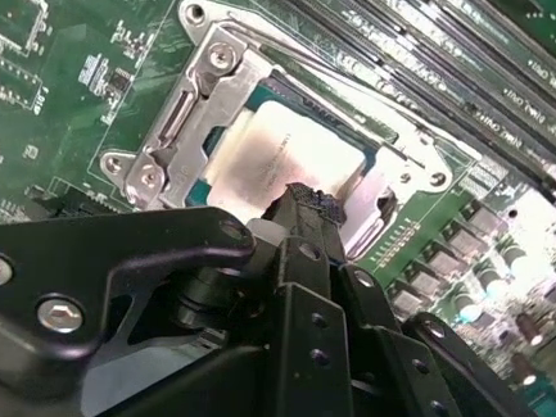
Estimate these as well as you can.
### I'd like the distance from the camera to the surface at (x=328, y=170). In inches, please. Leave out the unit.
6.5

### the depth at the surface at (x=225, y=7)? In inches, please. Leave out the unit.
5.9

### What is the Euclidean distance between the surface at (x=285, y=73) and the surface at (x=551, y=382)? In inches, please. Leave out the unit.
6.3

### Kindly provide the distance between the surface at (x=173, y=153) and the surface at (x=328, y=170). In inches, please. Leave out the unit.
1.9

